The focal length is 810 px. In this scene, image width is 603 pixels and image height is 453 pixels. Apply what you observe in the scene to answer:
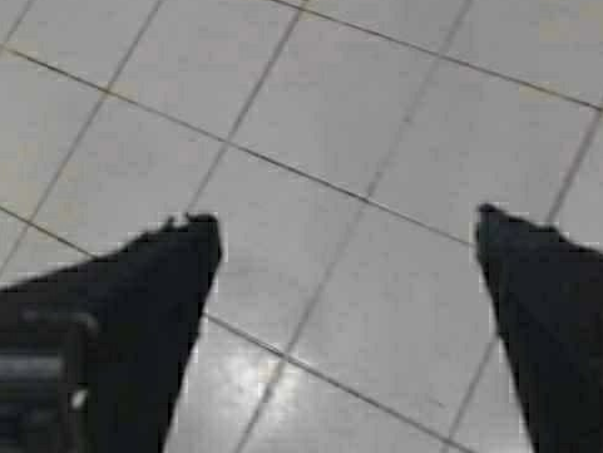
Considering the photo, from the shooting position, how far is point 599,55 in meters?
1.238

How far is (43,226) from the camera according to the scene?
4.918 feet

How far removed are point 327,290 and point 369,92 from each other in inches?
13.50

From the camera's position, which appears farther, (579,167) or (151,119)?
(151,119)

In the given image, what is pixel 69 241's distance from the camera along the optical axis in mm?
1472

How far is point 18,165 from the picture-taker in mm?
1556

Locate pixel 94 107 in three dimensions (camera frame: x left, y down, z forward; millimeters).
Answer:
(385, -223, 1534)

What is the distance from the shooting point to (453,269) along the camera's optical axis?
1229 millimetres

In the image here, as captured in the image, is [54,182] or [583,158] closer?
[583,158]

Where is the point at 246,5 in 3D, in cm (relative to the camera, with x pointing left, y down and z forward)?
(10.2, -40.8, 148.2)

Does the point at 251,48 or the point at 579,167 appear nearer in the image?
the point at 579,167

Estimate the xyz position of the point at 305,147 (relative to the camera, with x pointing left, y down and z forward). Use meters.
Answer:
(-0.006, -0.134, 1.367)

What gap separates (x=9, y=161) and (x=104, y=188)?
224 mm

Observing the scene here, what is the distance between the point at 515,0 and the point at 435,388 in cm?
65.0

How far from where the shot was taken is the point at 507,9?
1.311 metres

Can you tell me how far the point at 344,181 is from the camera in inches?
52.23

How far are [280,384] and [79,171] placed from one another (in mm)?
557

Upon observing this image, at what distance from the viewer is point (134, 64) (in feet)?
5.020

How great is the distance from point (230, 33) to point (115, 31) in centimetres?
24.3

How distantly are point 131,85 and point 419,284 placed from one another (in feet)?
2.194

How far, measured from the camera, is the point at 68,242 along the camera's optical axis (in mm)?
1472
